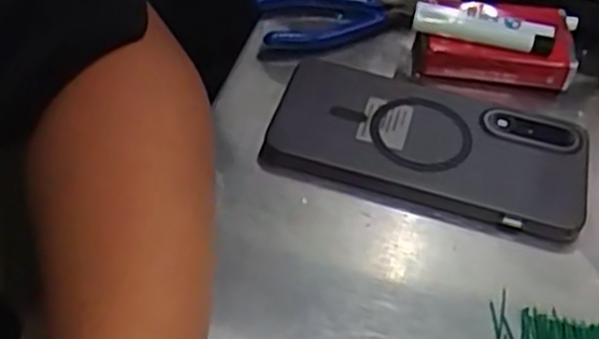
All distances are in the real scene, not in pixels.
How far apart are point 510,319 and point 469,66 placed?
0.542 ft

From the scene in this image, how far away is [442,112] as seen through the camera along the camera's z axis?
0.42 metres

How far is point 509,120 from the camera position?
41.7cm

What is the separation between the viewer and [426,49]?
1.482 feet

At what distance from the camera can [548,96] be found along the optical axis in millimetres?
457

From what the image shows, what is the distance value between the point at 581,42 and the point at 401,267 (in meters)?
0.22

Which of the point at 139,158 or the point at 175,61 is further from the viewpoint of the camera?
the point at 175,61

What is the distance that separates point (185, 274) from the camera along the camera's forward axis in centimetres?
26.0

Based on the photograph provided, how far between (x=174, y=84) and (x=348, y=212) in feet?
0.36

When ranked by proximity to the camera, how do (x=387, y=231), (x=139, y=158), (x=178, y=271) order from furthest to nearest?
(x=387, y=231), (x=139, y=158), (x=178, y=271)

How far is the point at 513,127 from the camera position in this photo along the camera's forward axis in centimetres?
41.7

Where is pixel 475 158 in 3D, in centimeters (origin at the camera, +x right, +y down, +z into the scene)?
(9.1, -0.6, 40.0)

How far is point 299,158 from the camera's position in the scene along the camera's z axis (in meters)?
0.40

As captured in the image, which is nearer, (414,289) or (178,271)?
(178,271)

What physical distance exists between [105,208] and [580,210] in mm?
230

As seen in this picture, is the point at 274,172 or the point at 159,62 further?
the point at 274,172

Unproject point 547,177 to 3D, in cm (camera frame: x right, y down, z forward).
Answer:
(12.5, 0.4, 38.8)

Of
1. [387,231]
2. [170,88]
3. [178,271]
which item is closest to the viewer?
[178,271]

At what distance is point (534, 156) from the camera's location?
15.90 inches

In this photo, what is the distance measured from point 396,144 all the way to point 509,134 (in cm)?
6.4

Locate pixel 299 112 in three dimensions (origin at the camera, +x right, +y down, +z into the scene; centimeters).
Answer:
(0.0, -3.1, 41.2)

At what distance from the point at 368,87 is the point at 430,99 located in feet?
0.12

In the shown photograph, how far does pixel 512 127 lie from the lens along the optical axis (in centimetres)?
41.7
